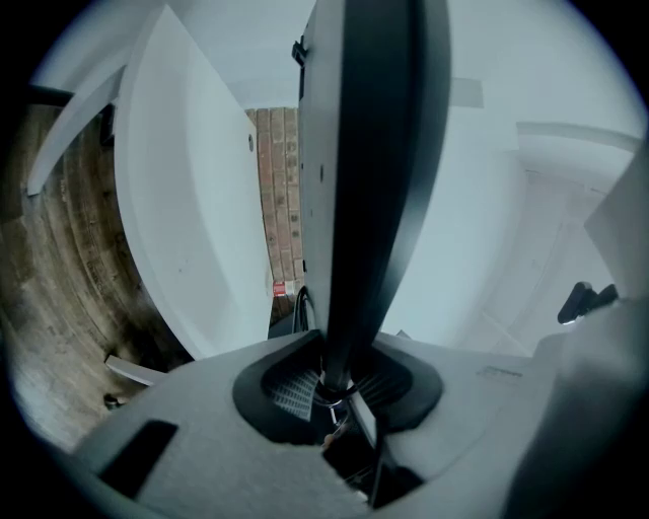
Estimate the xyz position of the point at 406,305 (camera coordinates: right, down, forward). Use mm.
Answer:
(549, 321, 957)

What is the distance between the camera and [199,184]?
19.8cm

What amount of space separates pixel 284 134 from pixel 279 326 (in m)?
0.887

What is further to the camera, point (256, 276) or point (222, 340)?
point (256, 276)

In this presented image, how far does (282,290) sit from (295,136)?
685 millimetres

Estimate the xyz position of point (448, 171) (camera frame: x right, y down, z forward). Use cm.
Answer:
(62.1, -44.2, 59.1)

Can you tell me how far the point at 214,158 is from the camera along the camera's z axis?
0.781 ft

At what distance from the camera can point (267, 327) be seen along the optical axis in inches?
22.77

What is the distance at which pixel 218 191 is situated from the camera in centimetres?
27.1

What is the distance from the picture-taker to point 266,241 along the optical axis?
2.448ft

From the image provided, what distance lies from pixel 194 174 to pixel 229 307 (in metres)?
0.265

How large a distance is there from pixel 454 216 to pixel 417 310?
0.706m

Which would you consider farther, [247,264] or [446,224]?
[446,224]

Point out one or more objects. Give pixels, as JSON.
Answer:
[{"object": "keyboard", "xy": [292, 394]}]

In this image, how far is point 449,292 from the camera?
3.409 feet

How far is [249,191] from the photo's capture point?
1.662 ft

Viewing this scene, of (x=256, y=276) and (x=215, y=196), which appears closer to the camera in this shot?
(x=215, y=196)

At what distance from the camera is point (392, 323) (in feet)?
3.344
